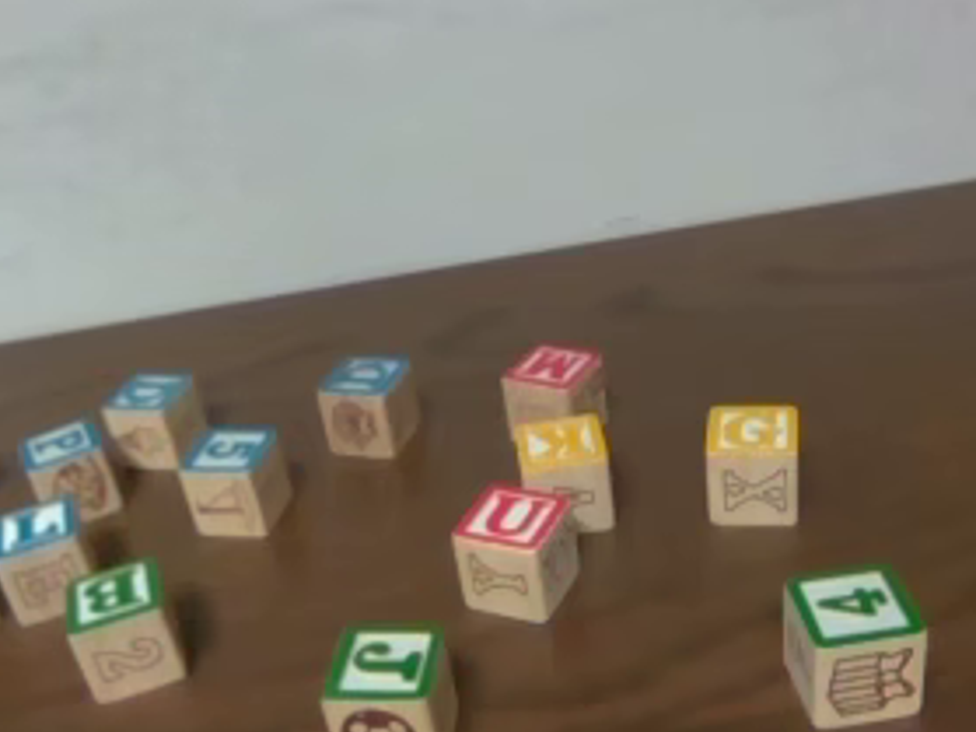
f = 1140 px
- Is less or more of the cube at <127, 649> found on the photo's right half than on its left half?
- less
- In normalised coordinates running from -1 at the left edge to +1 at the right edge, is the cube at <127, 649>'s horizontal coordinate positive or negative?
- negative
